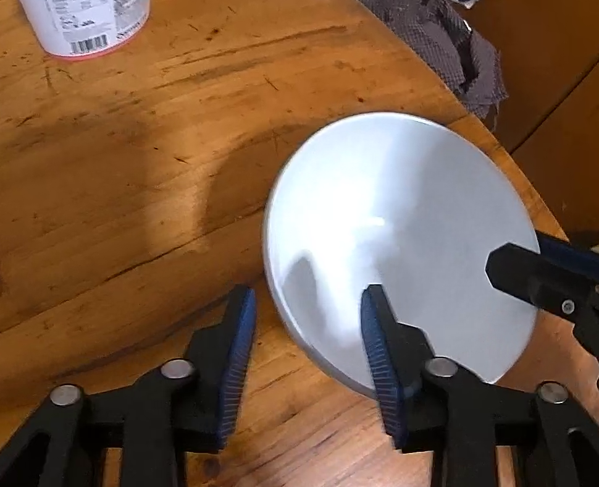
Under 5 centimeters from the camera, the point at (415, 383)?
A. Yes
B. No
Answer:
B. No
